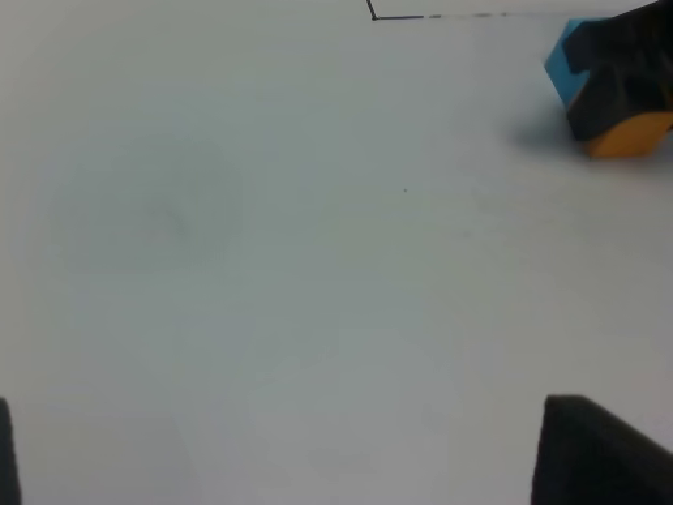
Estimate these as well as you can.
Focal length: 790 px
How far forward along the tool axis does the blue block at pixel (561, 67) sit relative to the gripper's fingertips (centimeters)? About 39.4 centimeters, forward only.
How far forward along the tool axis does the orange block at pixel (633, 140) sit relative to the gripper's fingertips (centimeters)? About 34.6 centimeters, forward only.
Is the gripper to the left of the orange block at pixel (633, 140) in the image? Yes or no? Yes
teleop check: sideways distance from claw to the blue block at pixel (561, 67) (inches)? From here, 7.3 inches to the right.
